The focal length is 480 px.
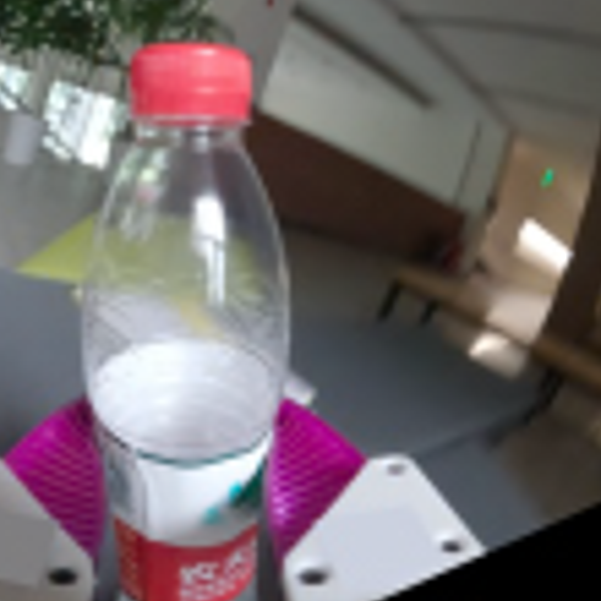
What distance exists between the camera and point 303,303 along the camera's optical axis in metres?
2.897

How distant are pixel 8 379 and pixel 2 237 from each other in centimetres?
172.4

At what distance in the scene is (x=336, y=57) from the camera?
758.6 cm

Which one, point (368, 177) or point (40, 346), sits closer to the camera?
point (40, 346)

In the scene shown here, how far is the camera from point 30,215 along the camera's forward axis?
223.5 centimetres

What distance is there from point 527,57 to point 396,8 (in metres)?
1.765

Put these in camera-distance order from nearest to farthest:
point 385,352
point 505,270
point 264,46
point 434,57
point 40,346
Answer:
point 40,346
point 385,352
point 264,46
point 434,57
point 505,270

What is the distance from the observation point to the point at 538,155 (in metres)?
7.898

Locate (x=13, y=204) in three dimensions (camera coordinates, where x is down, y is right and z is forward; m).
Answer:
(-0.490, -1.564, 2.253)

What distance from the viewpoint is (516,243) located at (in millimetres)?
8232

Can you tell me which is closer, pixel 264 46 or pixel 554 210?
pixel 264 46

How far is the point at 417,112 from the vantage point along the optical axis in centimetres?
874.3

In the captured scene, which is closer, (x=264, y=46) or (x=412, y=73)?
(x=264, y=46)

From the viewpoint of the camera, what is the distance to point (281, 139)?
5.114 meters

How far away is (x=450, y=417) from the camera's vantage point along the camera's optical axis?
0.833m

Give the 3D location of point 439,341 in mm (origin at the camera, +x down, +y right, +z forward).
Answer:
(135, 426, 1404)

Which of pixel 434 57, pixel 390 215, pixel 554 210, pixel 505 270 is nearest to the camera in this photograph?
pixel 434 57

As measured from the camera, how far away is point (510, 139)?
8.173 m

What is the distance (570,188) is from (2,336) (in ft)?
29.480

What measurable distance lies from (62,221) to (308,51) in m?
6.883

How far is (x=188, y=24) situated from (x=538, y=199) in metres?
7.031

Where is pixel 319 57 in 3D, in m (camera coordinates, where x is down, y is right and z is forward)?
(-4.349, 0.522, 7.955)

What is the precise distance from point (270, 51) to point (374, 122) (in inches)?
205.19
